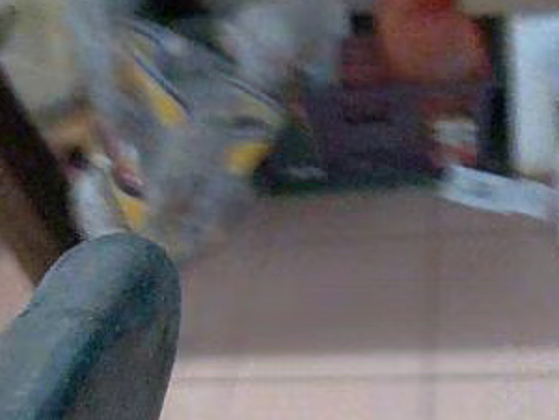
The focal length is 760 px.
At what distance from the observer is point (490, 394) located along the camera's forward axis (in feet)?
3.048

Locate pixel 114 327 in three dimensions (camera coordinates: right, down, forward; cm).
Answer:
(-1.6, 1.2, 7.8)

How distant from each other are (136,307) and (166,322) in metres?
0.011

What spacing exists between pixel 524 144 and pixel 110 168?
0.646 m

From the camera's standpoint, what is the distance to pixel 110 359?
76 millimetres

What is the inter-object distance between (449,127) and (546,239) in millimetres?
239

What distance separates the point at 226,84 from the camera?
1162 mm

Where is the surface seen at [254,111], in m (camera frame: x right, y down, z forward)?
(-0.035, -0.150, 1.175)

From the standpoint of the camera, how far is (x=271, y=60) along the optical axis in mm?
1198

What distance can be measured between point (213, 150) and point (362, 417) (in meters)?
0.430

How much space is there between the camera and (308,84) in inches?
48.02

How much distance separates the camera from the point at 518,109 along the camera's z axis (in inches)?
44.24

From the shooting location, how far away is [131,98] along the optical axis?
3.731 ft

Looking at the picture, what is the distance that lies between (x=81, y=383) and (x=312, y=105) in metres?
1.168

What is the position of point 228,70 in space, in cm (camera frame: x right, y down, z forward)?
(-7.4, -21.1, 117.4)

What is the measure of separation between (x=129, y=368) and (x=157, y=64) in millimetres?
1074

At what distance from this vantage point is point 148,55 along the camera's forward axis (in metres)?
1.115

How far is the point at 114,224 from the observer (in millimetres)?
1206
